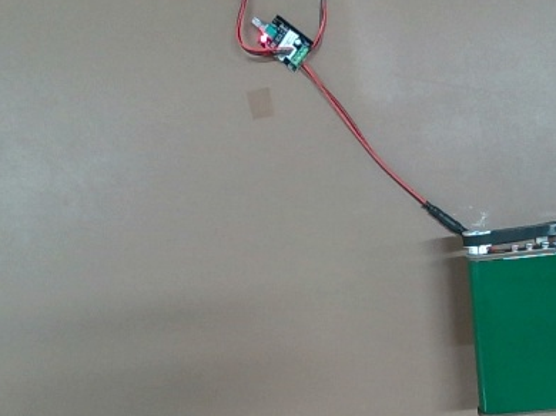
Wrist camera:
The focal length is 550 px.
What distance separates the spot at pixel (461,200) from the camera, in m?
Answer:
0.564
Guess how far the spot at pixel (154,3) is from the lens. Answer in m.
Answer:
0.594
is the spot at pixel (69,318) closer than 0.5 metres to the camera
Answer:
no
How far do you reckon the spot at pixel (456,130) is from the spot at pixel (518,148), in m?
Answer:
0.066
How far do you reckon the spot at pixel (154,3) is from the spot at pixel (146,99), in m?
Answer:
0.097
